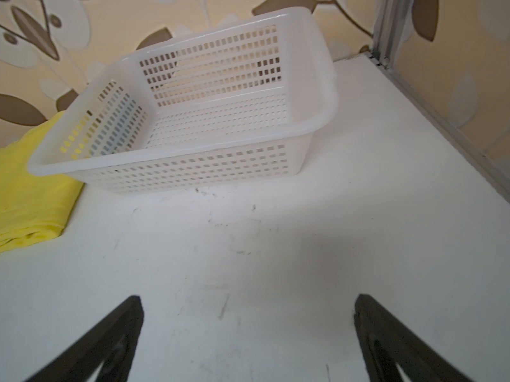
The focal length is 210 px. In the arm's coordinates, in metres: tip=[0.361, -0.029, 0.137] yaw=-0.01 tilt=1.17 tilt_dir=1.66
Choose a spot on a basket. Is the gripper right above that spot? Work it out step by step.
Basket: at (166, 155)
Where the gripper would land: (278, 344)
Error right in the image ≈ -0.088 m
Error up in the image ≈ 0.141 m
Image right, in the arm's axes = (cos(yaw), sin(yaw)) = (cos(-0.01), sin(-0.01)) = (1.000, -0.010)
Image up, in the arm's axes = (-sin(yaw), cos(yaw)) = (0.010, 1.000)
Move = error right × image right + error up × image up = -0.088 × (1.000, -0.010) + 0.141 × (0.010, 1.000) = (-0.087, 0.142) m
Target = tip + move = (0.361, -0.029) + (-0.087, 0.142) = (0.274, 0.113) m
Distance to move = √((-0.087)² + 0.142²) = 0.167 m
Lined up (within 0.02 m)? 0.167 ≥ 0.02, so no
